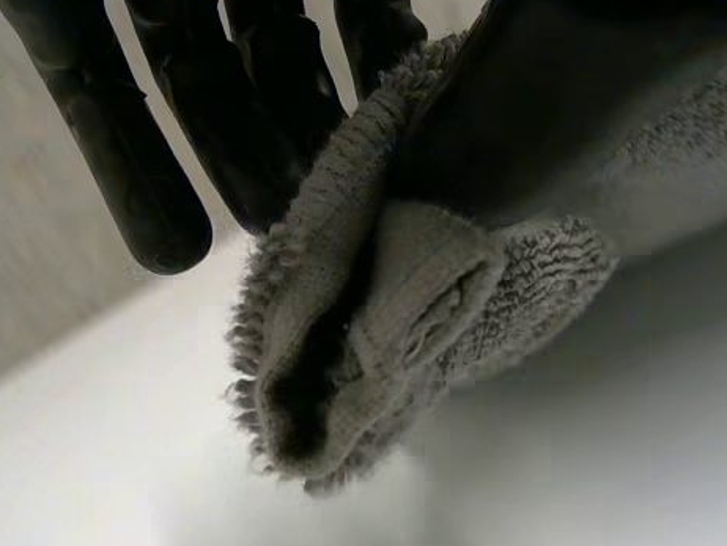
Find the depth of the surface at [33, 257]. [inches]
23.4 in
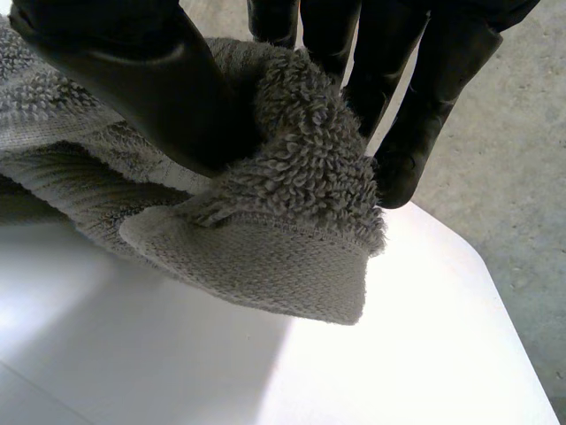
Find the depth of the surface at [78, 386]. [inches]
6.0 in
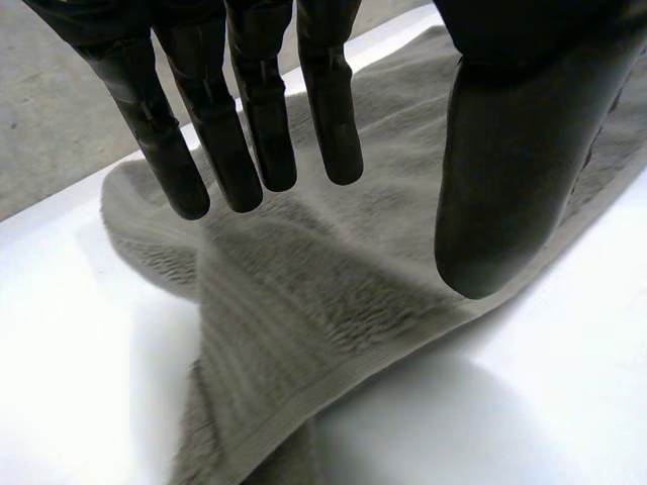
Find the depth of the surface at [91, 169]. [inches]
23.6 in
